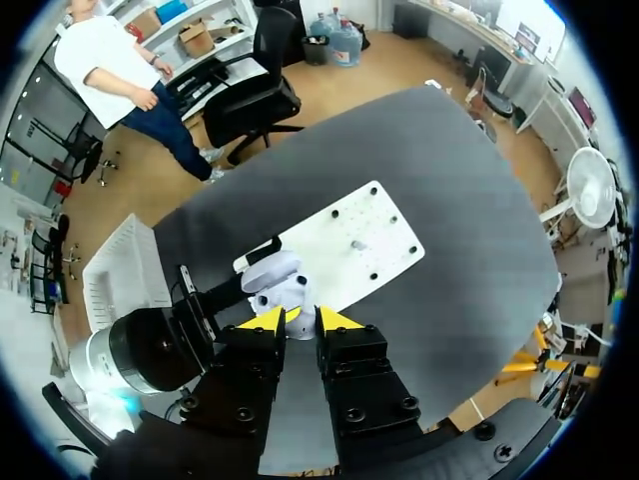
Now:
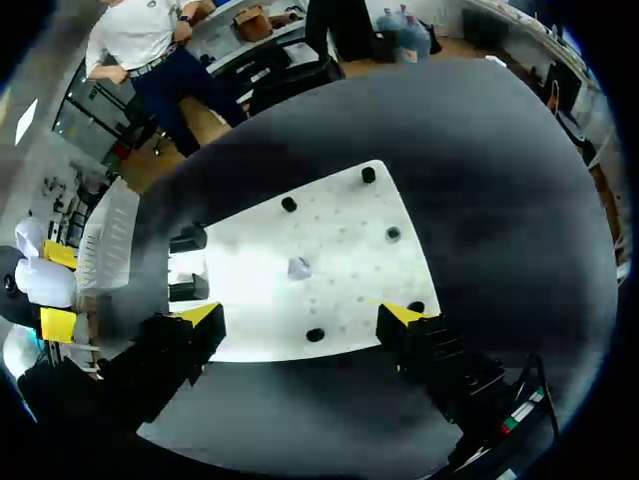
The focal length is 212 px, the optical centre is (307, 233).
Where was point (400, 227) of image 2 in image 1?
[397, 216]
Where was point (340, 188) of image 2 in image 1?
[360, 200]
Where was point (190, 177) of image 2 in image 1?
[224, 204]
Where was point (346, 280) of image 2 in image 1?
[378, 246]
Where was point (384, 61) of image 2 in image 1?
[317, 63]
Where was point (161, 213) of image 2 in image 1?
[199, 239]
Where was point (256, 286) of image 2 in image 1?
[329, 264]
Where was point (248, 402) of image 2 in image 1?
hidden
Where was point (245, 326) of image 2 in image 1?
[329, 290]
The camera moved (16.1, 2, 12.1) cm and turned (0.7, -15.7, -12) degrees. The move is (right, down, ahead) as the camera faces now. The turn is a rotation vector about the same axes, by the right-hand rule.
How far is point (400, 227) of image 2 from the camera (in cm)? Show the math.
Match in image 1: (397, 216)
Lens distortion: too large to triangulate
Depth by eye: about 16.5 cm
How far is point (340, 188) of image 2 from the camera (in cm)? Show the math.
Match in image 1: (360, 200)
Lens distortion: small
Without the rotation = (360, 200) rotated by (-0.7, 15.7, 12) degrees = (434, 219)
Parallax in x = 434 - 340 = 94 px
Pixels from centre = 434 - 307 = 127 px
Depth = (focal length * move right - pixels from centre * move ahead) / parallax = (212 * 16.1 - 127 * 12.1) / 94 = (3413.2 - 1536.7) / 94 = 1876.5 / 94 = 20.0 cm
